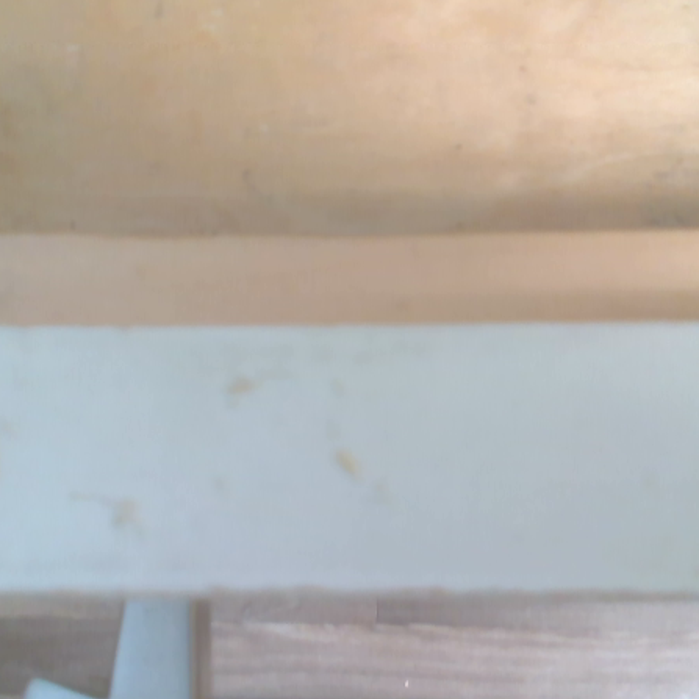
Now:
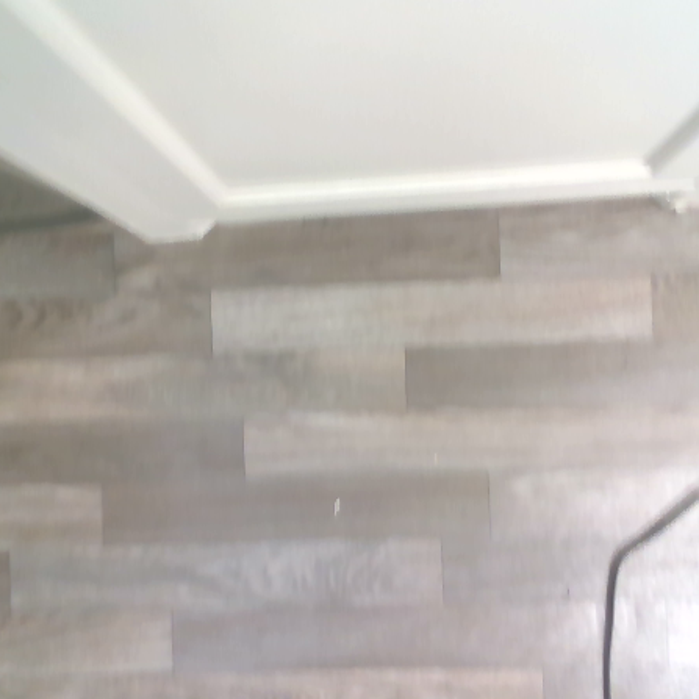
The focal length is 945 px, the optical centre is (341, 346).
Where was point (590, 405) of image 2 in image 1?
[580, 629]
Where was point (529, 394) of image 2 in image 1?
[513, 612]
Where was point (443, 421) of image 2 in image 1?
[417, 637]
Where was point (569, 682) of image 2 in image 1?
out of view
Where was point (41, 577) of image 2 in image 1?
out of view
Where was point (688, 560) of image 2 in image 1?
out of view
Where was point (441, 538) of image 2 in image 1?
out of view
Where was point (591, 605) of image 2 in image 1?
out of view
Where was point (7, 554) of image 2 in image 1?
out of view
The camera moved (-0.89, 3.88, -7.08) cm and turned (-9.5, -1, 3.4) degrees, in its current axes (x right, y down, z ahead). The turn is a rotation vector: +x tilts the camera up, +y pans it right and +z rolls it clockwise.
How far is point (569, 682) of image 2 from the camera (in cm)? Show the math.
Same point in image 1: out of view, so can't triangulate
Depth ≈ 96.9 cm
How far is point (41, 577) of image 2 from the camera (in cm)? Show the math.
Same point in image 1: out of view, so can't triangulate
Depth ≈ 101.1 cm
